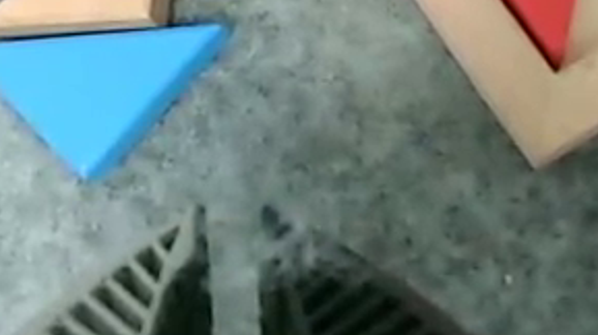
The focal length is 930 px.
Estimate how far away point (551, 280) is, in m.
0.143
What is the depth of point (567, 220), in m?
0.144
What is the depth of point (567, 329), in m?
0.141
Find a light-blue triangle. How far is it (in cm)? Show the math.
Position in the image: (90, 94)
Edges: (96, 35), (107, 173)
Size in the image = sqrt((107 - 96)^2 + (173 - 35)^2) = 138 px
True size ≈ 2.4 cm
Depth = focal length * true size / size in the image = 930 * 2.4 / 138 = 16.2 cm
